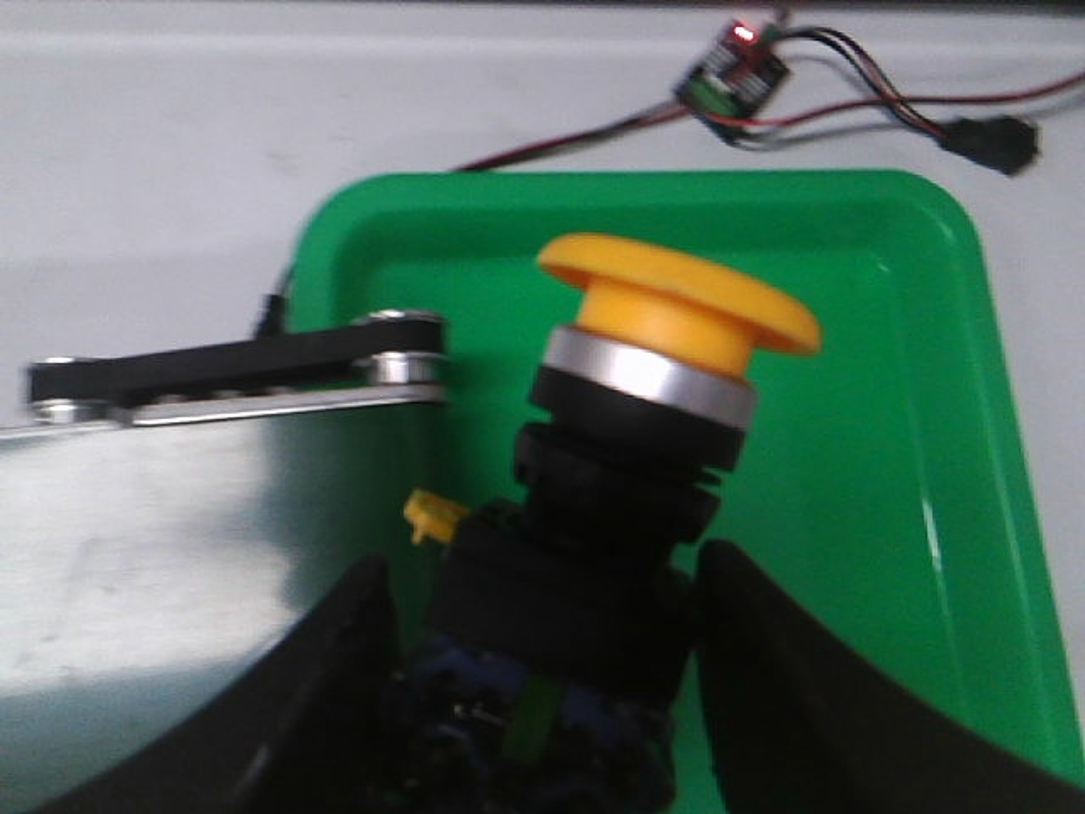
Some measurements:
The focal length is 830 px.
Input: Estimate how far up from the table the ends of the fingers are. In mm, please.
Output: 183
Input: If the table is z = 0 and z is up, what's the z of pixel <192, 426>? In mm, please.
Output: 70
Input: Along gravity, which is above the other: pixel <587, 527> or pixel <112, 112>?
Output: pixel <587, 527>
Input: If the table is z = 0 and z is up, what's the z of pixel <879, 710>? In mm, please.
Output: 229
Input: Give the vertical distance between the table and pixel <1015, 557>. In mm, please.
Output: 35
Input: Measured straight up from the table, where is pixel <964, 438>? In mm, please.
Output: 23
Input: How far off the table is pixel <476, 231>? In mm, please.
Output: 20
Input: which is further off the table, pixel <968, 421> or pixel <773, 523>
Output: pixel <968, 421>
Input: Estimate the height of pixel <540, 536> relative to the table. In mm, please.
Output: 198
